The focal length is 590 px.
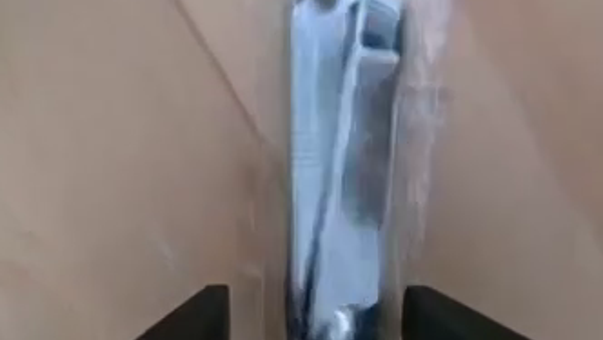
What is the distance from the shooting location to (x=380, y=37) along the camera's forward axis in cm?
11.4

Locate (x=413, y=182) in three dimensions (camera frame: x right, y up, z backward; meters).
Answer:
(0.021, -0.003, -0.115)

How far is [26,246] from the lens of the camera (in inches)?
4.41

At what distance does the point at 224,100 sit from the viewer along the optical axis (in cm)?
11.5

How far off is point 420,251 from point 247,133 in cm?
4.0

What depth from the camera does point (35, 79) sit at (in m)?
0.11

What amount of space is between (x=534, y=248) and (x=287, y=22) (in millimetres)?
65

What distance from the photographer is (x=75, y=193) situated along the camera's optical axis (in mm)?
113

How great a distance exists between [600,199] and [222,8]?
8.2cm

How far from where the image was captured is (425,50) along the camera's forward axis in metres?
0.12

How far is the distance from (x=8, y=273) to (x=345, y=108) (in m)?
0.07

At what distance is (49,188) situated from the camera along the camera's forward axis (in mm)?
113

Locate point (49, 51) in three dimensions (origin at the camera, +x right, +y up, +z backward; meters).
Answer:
(-0.050, 0.023, -0.115)

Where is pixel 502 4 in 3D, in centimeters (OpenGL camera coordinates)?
(3.9, 3.2, -11.9)

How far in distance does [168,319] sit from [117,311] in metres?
0.03

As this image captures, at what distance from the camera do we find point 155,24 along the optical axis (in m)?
0.12

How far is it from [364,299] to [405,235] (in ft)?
0.05

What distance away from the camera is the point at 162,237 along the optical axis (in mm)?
113
